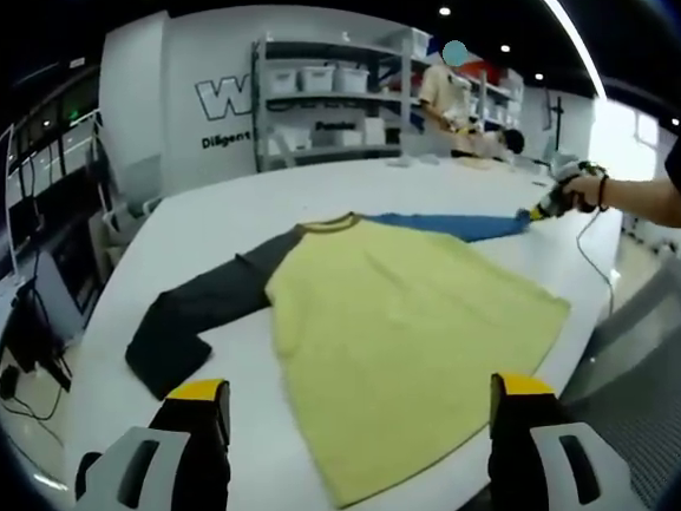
The z-distance from the camera to the spot at pixel column 333, row 255 is 15 inches.
Measured from the camera, the person at column 445, row 95 is 55 inches away.
The photo places the blue sleeve at column 457, row 227 at a depth of 19 inches.
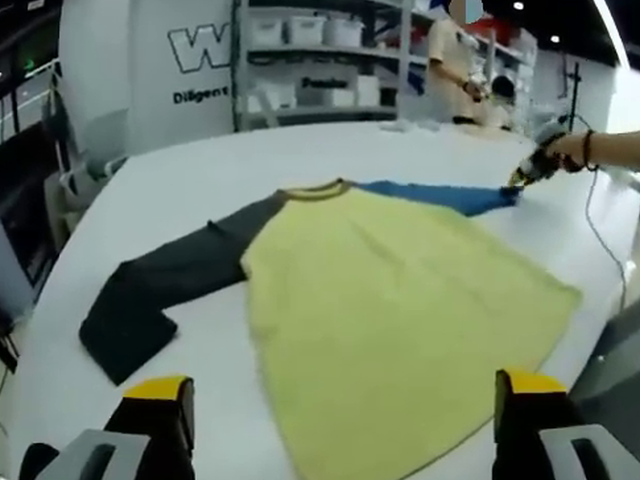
The z-distance from the camera to the person at column 453, row 58 is 52 inches.
Measured from the camera, the spot at pixel column 343, row 29 is 73 inches away.
The photo places the white table at column 217, row 162 at a depth of 27 inches.
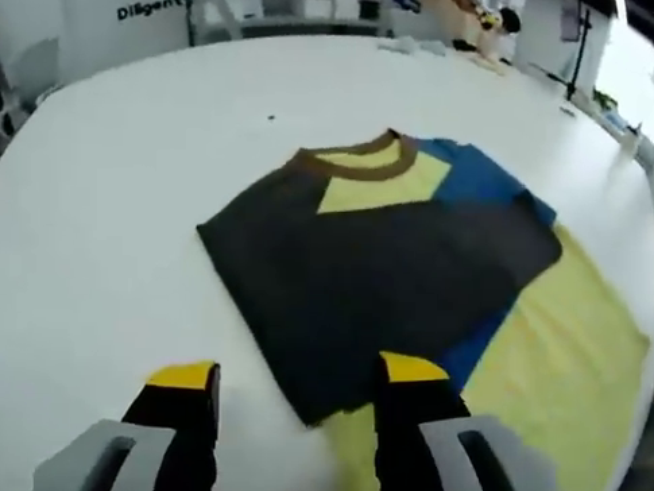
The z-distance from the camera to the large white table at column 84, row 242 is 7 inches.
Measured from the camera, the spot at pixel column 238, row 47 is 23 inches away.
The photo places the spot at pixel column 325, row 19 at a depth of 66 inches.
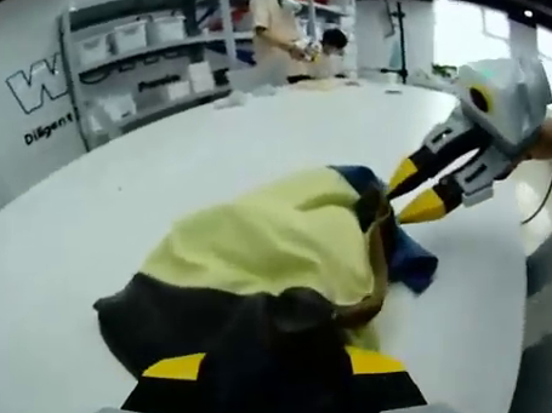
The z-distance from the camera to the person at column 277, row 18 is 52 inches.
Measured from the camera, the spot at pixel column 161, row 73 is 92 inches away.
The photo places the garment at column 277, row 242 at a depth of 7 inches.
